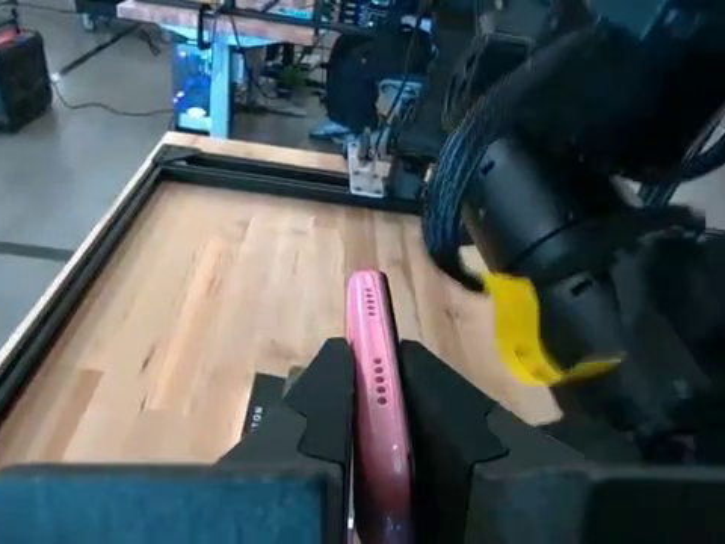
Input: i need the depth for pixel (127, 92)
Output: 287.4 cm
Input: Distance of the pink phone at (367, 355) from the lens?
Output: 9.4 cm
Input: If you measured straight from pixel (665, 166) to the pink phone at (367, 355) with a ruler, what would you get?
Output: 12.4 cm
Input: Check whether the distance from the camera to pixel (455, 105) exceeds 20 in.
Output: No
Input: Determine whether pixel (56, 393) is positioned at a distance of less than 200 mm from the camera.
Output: No
